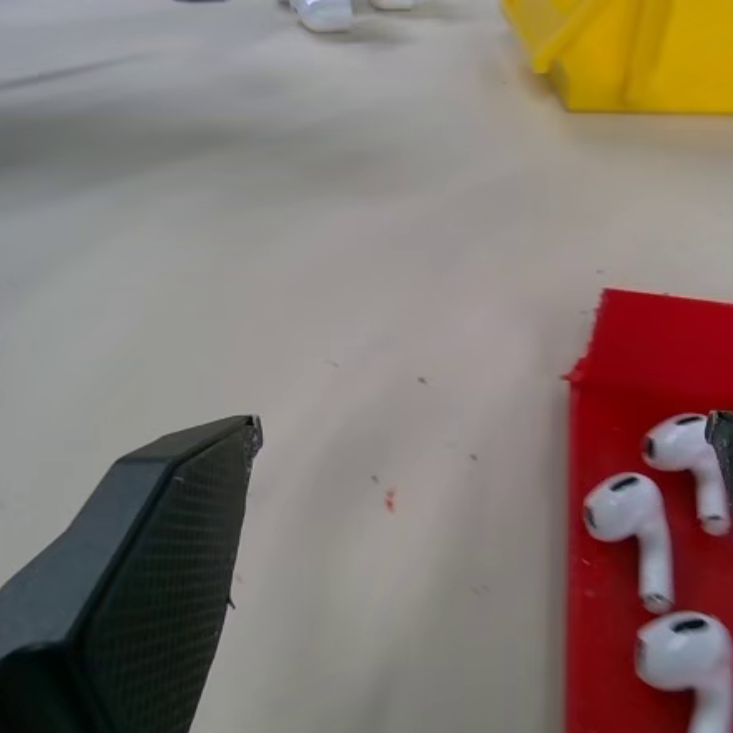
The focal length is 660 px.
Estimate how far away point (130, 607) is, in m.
0.062
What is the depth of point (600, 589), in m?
0.162
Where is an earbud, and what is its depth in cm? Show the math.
Location: (624, 506)
Edges: (602, 482), (672, 575)
Size in the image = sqrt((672 - 602)^2 + (575 - 482)^2) = 116 px
Physical size ≈ 2.8 cm
Distance from the camera = focal length * physical size / size in the image = 660 * 2.8 / 116 = 15.9 cm
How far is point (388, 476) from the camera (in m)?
0.189
